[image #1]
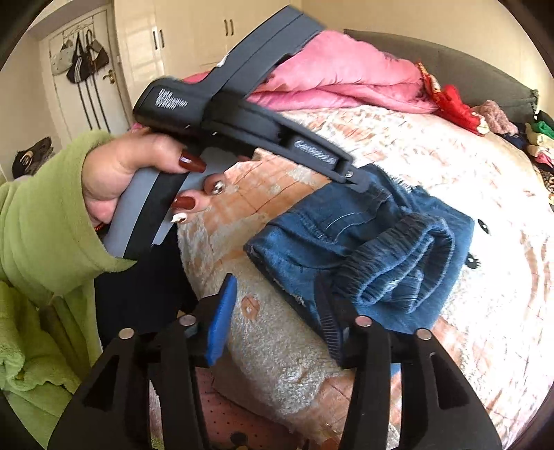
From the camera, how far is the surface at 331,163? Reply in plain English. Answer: About 11.2 centimeters from the camera.
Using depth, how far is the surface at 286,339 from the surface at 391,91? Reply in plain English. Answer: Close to 96.8 centimeters.
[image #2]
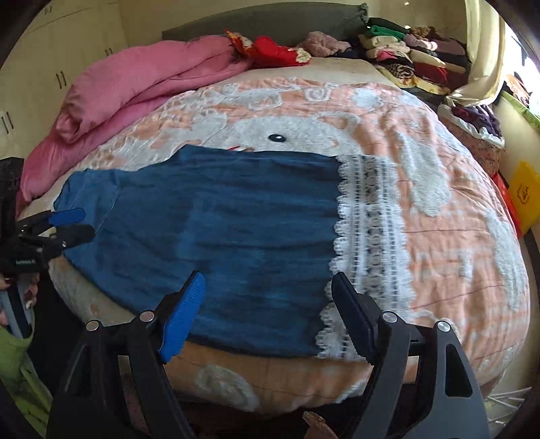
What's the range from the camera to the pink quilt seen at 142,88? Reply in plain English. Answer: 49.3 centimeters from the camera.
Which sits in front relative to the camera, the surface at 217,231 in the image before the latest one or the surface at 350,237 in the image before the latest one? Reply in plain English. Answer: It's the surface at 350,237 in the image before the latest one.
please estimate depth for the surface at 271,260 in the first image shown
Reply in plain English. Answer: Estimated at 18.1 centimeters.
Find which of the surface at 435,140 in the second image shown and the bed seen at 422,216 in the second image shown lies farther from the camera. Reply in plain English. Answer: The surface at 435,140 in the second image shown is deeper.
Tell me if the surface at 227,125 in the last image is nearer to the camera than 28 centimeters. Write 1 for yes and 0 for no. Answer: 0
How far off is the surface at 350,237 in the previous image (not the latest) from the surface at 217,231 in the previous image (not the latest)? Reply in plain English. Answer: About 17.1 centimeters, straight-line.
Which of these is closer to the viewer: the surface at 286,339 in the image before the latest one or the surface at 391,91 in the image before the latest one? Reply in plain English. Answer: The surface at 286,339 in the image before the latest one sits closer.
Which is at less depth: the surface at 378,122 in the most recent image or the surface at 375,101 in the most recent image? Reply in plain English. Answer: Looks like the surface at 378,122 in the most recent image.
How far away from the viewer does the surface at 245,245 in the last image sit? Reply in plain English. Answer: Roughly 18.0 centimeters.
